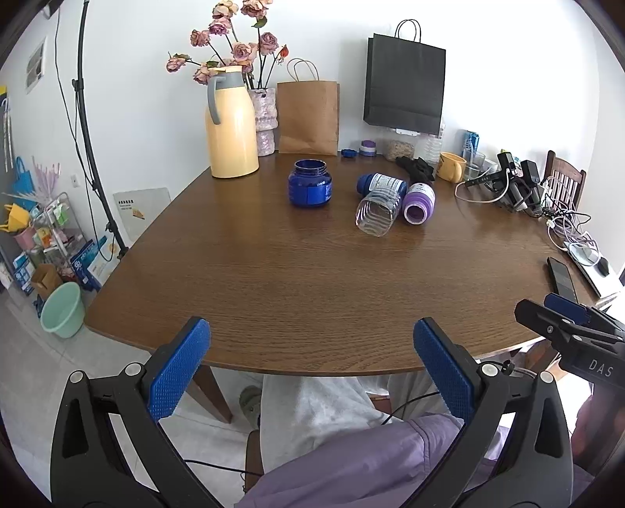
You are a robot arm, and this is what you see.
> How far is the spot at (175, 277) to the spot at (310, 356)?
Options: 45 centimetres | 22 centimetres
22 centimetres
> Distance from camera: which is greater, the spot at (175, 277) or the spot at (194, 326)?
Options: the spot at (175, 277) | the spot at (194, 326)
the spot at (175, 277)
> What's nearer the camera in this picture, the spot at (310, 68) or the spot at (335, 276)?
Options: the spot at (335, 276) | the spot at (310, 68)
the spot at (335, 276)
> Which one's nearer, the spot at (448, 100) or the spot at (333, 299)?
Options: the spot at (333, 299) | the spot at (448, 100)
the spot at (333, 299)
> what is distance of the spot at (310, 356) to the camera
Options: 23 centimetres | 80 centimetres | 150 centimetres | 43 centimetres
23 centimetres
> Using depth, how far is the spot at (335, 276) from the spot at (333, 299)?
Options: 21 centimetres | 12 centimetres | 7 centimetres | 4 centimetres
4 centimetres
